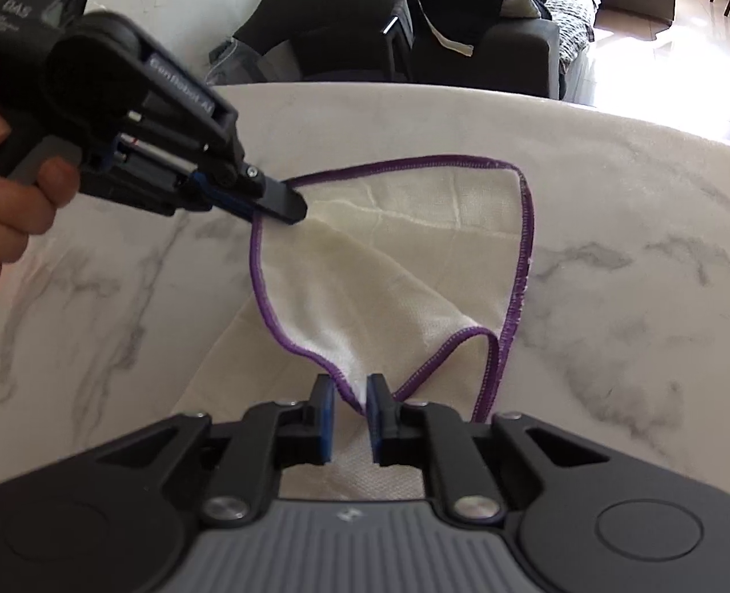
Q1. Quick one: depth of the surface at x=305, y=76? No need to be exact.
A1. approx. 123 cm

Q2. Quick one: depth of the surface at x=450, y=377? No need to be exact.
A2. approx. 18 cm

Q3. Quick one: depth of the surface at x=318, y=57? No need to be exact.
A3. approx. 113 cm

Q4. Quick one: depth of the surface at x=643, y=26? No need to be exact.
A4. approx. 186 cm

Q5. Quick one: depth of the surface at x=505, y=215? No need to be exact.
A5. approx. 22 cm

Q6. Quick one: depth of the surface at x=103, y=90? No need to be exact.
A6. approx. 13 cm

